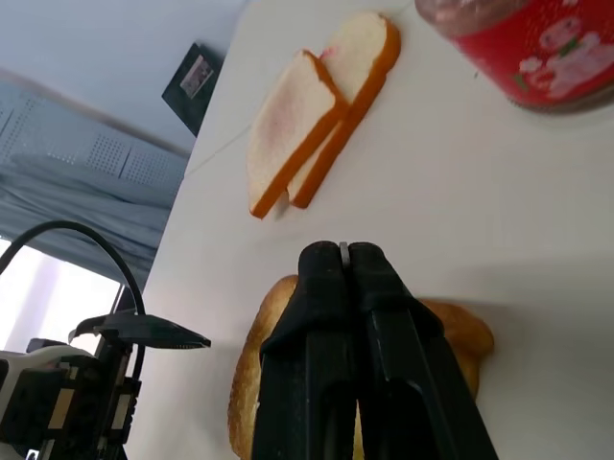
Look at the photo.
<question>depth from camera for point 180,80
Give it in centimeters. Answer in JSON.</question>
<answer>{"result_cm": 111.2}</answer>
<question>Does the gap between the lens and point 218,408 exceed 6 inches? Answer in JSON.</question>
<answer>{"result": true}</answer>
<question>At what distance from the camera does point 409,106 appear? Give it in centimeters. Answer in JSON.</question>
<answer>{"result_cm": 22.6}</answer>
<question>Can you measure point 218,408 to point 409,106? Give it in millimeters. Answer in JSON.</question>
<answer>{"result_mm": 256}</answer>
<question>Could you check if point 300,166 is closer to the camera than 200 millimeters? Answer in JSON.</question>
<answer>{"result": false}</answer>
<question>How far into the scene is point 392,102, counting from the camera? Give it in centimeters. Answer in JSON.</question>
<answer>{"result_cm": 24.2}</answer>
